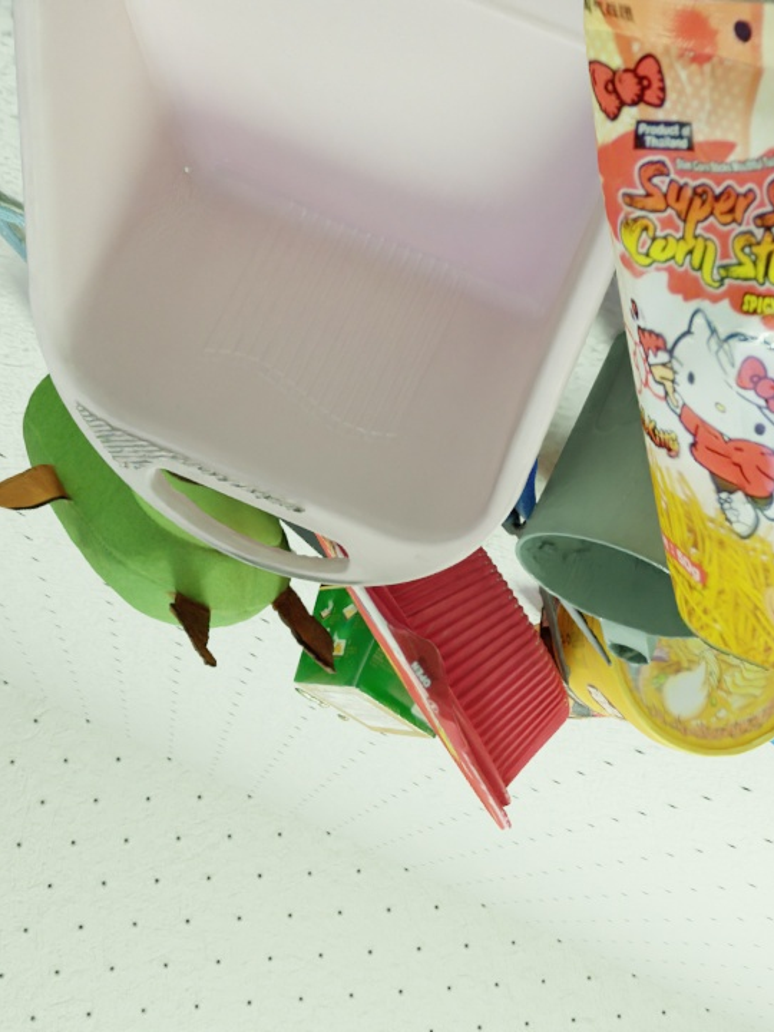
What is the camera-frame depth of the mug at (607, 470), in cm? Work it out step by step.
Edges: (615, 337), (683, 639)
Actual span across the view ≈ 12.8 cm
Apparent span = √((683 - 615)² + (639 - 337)²) = 310 px
Focal length ≈ 1320 px
Depth = focal length · actual span / apparent span = 1320 · 12.8 / 310 = 54.5 cm
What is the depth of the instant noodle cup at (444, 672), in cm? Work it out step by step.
Edges: (351, 587), (506, 827)
Actual span across the view ≈ 14.6 cm
Apparent span = √((506 - 351)² + (827 - 587)²) = 286 px
Depth = focal length · actual span / apparent span = 1320 · 14.6 / 286 = 67.4 cm
